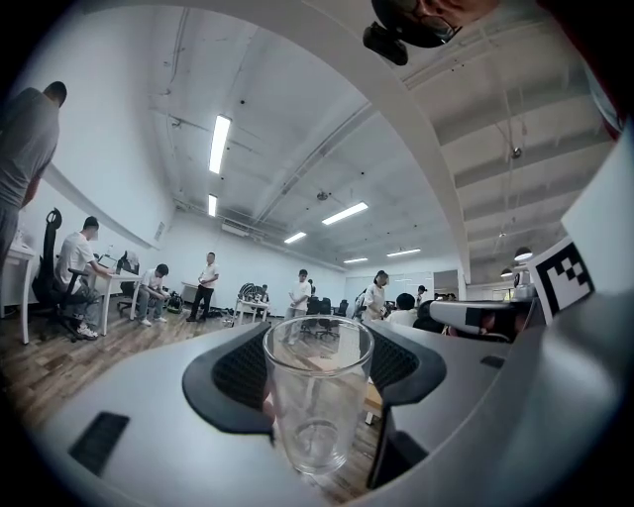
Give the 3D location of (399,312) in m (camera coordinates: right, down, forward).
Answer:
(0.809, 0.618, 1.259)

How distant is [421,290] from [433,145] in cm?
514.9

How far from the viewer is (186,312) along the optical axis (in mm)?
3020

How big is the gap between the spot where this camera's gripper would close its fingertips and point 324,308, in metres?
4.34

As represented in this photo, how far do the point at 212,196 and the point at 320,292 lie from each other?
5.66 metres

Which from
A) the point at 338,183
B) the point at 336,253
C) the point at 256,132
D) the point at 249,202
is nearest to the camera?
the point at 256,132

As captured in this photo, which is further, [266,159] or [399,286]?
[399,286]

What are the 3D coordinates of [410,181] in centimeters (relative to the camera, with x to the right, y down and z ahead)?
(211.3, -148.3, 283.1)

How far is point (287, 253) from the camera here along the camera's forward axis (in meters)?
6.26

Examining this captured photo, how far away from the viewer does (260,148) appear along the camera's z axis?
2.38 m

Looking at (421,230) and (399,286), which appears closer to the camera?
(421,230)

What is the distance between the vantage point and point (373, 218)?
4450mm

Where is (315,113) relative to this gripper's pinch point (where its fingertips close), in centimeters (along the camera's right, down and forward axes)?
(-0.7, -202.3, 162.6)

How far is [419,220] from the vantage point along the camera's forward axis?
4.07 metres

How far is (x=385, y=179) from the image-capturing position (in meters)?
2.96

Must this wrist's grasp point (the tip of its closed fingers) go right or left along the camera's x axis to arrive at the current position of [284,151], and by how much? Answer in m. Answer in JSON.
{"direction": "left", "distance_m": 0.572}

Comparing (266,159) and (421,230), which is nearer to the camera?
(266,159)

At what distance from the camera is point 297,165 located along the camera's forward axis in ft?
9.01

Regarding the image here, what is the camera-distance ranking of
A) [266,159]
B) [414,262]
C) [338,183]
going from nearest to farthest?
[266,159] → [338,183] → [414,262]

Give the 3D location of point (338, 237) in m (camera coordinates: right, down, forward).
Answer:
(0.945, -0.463, 6.119)

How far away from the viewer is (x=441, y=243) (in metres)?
4.63

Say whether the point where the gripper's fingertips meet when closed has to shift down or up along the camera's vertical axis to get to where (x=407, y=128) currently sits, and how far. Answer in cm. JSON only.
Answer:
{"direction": "up", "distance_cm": 85.6}

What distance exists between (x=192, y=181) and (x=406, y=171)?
5299 mm

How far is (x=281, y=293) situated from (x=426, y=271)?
565.8cm

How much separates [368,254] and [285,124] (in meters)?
6.20

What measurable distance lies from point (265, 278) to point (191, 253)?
2826 millimetres

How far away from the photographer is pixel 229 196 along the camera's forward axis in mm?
3887
